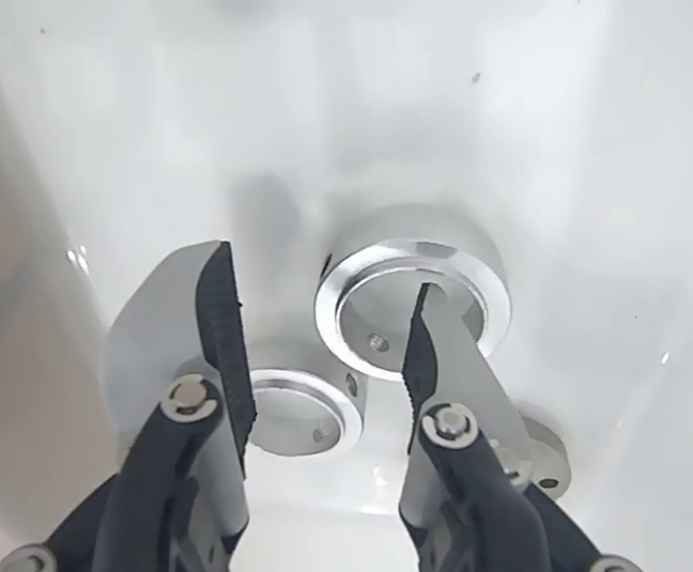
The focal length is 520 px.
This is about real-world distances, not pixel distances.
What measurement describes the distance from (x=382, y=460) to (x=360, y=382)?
4.4cm

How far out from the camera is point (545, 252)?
5.07 inches

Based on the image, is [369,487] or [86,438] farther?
[369,487]

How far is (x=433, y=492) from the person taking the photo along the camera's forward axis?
8.3 centimetres

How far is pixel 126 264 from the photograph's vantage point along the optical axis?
14.5cm

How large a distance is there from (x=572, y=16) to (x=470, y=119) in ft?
0.086

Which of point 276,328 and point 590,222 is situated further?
point 276,328

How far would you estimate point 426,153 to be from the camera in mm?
118

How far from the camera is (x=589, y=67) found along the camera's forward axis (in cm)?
10.3

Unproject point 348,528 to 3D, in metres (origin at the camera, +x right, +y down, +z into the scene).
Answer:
(0.001, 0.110, 0.228)

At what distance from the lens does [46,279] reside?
138 millimetres

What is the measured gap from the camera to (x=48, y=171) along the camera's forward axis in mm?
128

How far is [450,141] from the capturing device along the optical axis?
116 mm

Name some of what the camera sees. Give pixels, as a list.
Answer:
- larger ring [411, 292]

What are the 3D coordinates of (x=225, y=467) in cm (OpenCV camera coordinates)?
(-2.1, 3.2, 8.8)

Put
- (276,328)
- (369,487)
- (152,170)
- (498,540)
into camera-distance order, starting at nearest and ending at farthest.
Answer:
1. (498,540)
2. (152,170)
3. (276,328)
4. (369,487)

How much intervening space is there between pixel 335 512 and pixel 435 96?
0.179 metres

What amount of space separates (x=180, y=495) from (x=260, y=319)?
8.1cm
